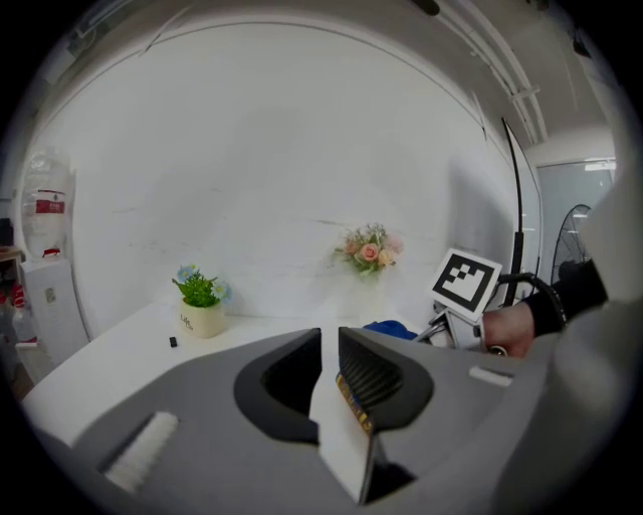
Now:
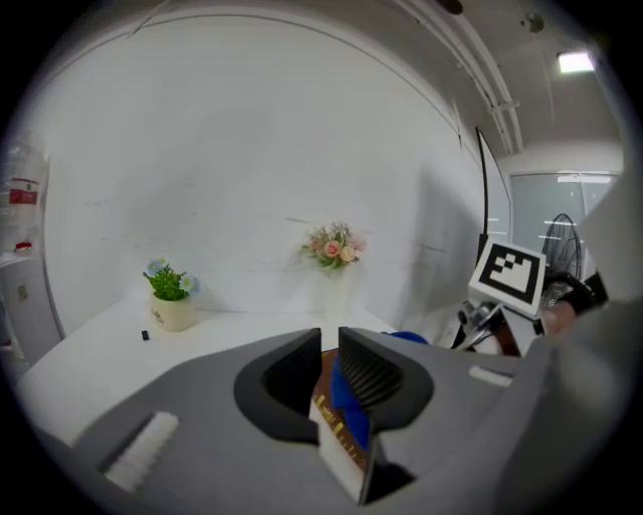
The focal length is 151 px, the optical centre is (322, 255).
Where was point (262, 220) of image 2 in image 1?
[294, 224]
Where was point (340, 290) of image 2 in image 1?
[376, 294]
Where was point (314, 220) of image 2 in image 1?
[346, 222]
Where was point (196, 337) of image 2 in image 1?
[227, 344]
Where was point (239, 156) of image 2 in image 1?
[267, 159]
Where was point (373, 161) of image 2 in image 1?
[402, 159]
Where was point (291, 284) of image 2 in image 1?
[324, 288]
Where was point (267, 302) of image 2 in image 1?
[300, 307]
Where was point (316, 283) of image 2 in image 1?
[350, 287]
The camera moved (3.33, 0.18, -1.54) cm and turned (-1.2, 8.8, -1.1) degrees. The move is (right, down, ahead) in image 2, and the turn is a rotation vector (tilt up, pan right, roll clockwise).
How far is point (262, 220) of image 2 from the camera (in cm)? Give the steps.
Match in image 1: (294, 224)
Lens distortion: small
With the camera's turn undone = (294, 224) rotated by (1.2, -8.8, 1.1) degrees = (270, 219)
Parallax in x = 270 - 262 = 8 px, too small to triangulate
Depth by eye ≈ 41.8 cm
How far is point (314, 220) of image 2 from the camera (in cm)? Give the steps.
Match in image 1: (346, 222)
Lens distortion: small
With the camera's turn undone = (346, 222) rotated by (1.2, -8.8, 1.1) degrees = (323, 219)
Parallax in x = 323 - 314 = 9 px, too small to triangulate
Depth by eye ≈ 47.6 cm
